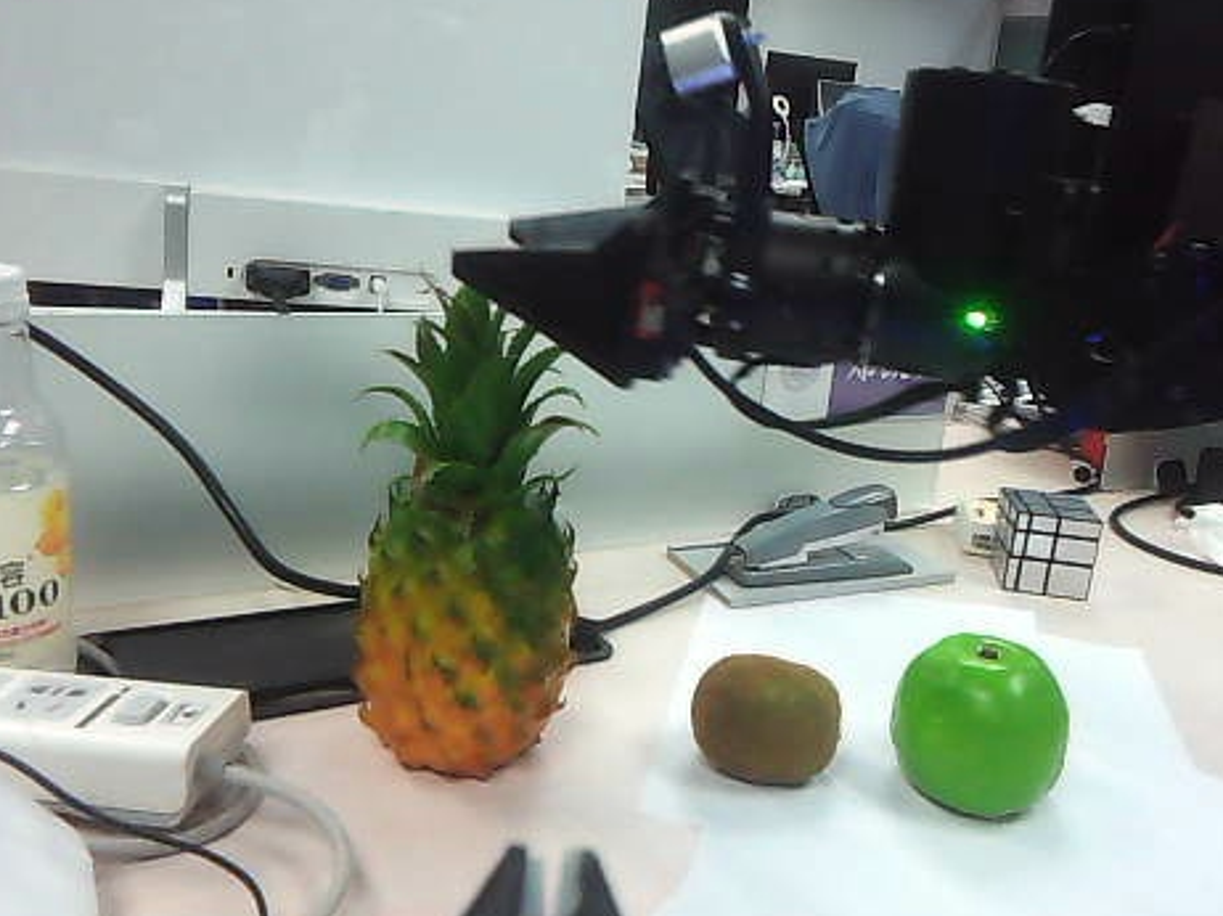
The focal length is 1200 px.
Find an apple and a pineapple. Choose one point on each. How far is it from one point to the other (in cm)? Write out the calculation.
Apple: at (978, 702), depth ≈ 53.6 cm
Pineapple: at (467, 620), depth ≈ 51.6 cm
Gap across the image ≈ 22.8 cm
Depth gap = 53.6 − 51.6 = 2.0 cm
Distance = √(gap across the image² + depth gap²) = √(22.8² + 2.0²) = 22.9 cm
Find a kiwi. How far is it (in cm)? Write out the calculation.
Pixel: (766, 713)
Opposite edges: (692, 702), (838, 738)
Size in the image = √((838 − 692)² + (738 − 702)²) = 150 px
True size ≈ 6.9 cm
Distance from the camera = focal length × true size ÷ size in the image = 1200 × 6.9 ÷ 150 = 55.2 cm
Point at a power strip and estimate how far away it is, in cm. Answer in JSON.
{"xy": [136, 747], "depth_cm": 46.3}
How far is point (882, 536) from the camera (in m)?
0.898
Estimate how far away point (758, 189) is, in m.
0.445
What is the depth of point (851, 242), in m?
0.450
